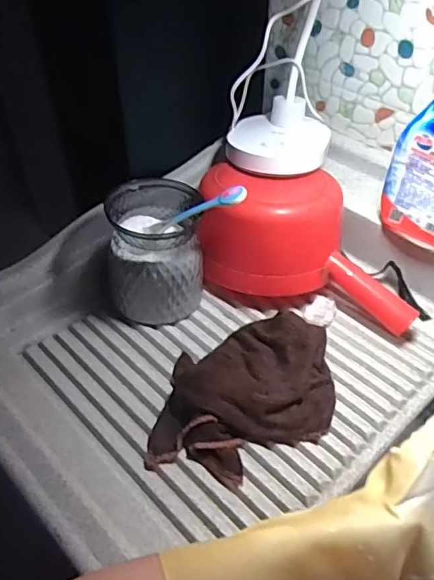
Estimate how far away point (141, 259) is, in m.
0.521
